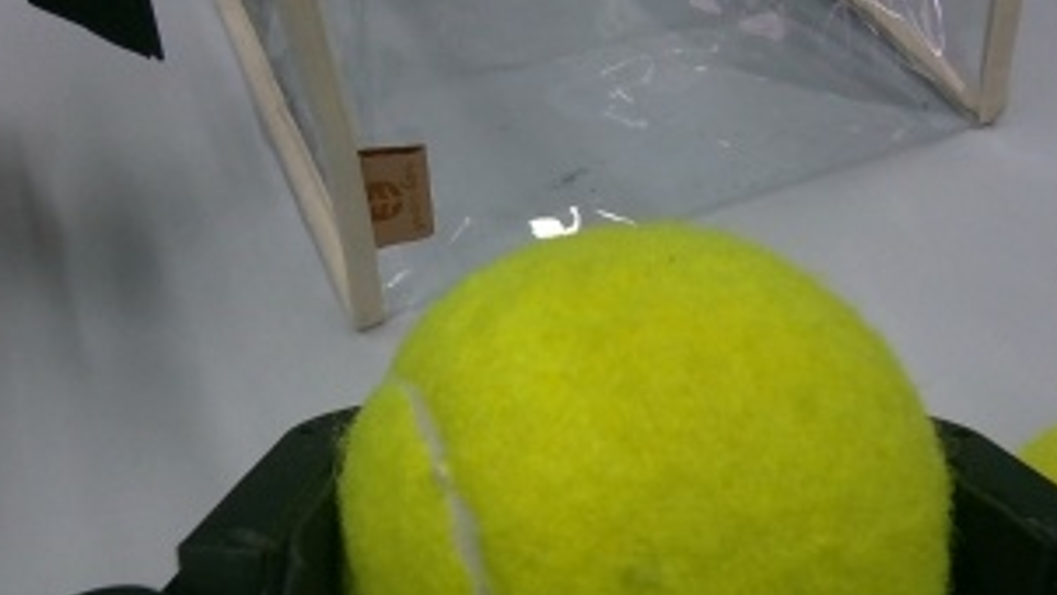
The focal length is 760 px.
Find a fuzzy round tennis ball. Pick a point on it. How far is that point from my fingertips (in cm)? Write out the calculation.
Where the fingertips would meet: at (622, 456), depth ≈ 11.2 cm
Fuzzy round tennis ball: at (649, 488), depth ≈ 6.1 cm
Forward = object depth − fingertip depth = 6.1 − 11.2 = -5.1 cm
Right of the fingertips ≈ -0.2 cm
Down from the fingertips ≈ 0.0 cm
Total distance = √(forward² + right² + down²) = √((-5.1)² + (-0.2)² + 0.0²) = 5.1 cm
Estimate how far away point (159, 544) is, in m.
0.199
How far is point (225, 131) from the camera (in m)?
0.289
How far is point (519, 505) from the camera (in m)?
0.062
